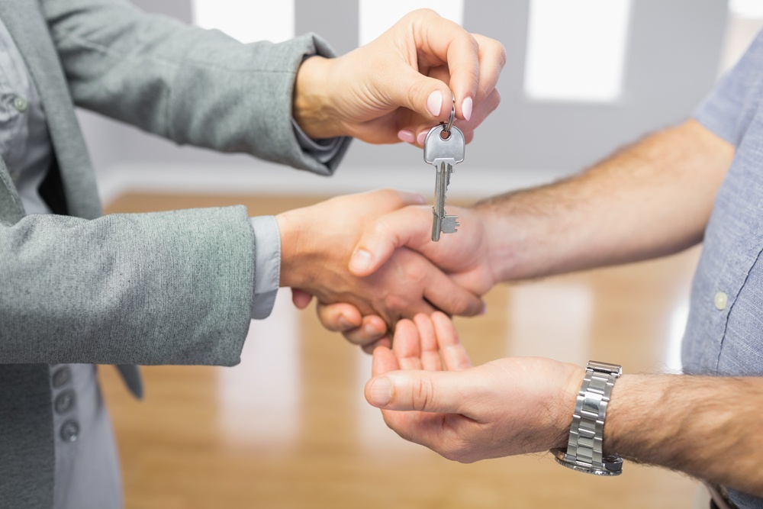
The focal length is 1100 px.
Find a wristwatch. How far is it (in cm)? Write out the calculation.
Pixel: (591, 424)
Endpoints: (585, 471), (599, 363)
Span in the image = sqrt((599 - 585)^2 + (471 - 363)^2) = 109 px
Real span: about 6.3 cm
Distance from the camera = focal length * real span / span in the image = 1100 * 6.3 / 109 = 63.6 cm
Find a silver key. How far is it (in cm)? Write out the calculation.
Pixel: (444, 169)
Endpoints: (436, 240), (444, 126)
Span in the image = sqrt((444 - 436)^2 + (240 - 126)^2) = 114 px
Real span: about 6.9 cm
Distance from the camera = focal length * real span / span in the image = 1100 * 6.9 / 114 = 66.6 cm
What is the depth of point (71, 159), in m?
0.720
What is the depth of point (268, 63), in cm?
76.2
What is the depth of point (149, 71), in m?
0.771
